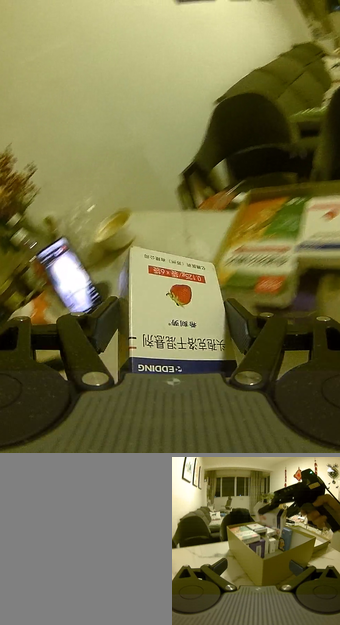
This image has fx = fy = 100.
- How far away from the viewer does the storage box near (x=283, y=566) sit?
a) 3.3 feet
b) 0.7 feet
c) 1.5 feet
d) 0.3 feet
- b)
- the point at (x=251, y=506) vs the marble table near (x=197, y=555), which is further away
a) the marble table near (x=197, y=555)
b) the point at (x=251, y=506)
- b)
- In this picture, how far from the camera is the point at (x=286, y=463)?
a) 8.1 feet
b) 36.7 feet
c) 17.2 feet
d) 78.3 feet
- a)
- Estimate the distance that separates the point at (x=286, y=463) and the marble table near (x=197, y=555).
a) 12.3 feet
b) 19.8 feet
- a)
- Tell me the distance from the viewpoint to the point at (x=310, y=524).
a) 6.8 feet
b) 11.3 feet
- a)
- Relative to the camera, is the point at (x=201, y=527) nearer than the point at (x=188, y=493)?
a) Yes
b) No
- a)
- What's the range from the camera to the point at (x=268, y=581)?
a) 0.1 feet
b) 0.4 feet
c) 0.7 feet
d) 0.2 feet
- c)
- distance camera the point at (x=225, y=469)
a) 11.2 feet
b) 5.9 feet
c) 21.5 feet
d) 41.1 feet
- a)
